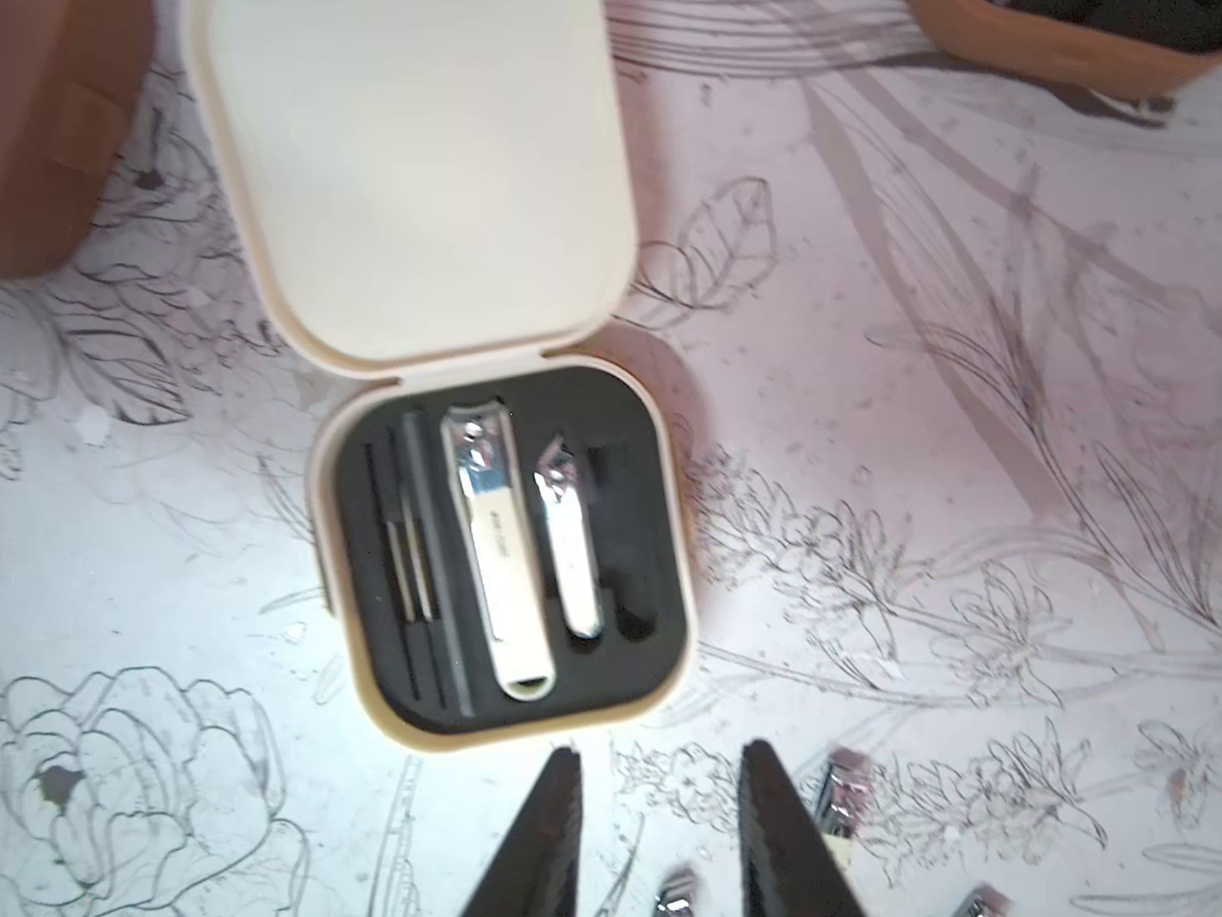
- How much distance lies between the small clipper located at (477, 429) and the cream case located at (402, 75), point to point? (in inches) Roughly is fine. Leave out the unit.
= 4
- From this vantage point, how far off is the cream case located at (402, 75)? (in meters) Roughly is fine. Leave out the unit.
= 0.17
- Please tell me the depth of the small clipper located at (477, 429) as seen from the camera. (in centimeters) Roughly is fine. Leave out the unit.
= 17
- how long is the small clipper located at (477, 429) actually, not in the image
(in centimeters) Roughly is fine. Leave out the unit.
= 9
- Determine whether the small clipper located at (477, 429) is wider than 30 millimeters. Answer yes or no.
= No.
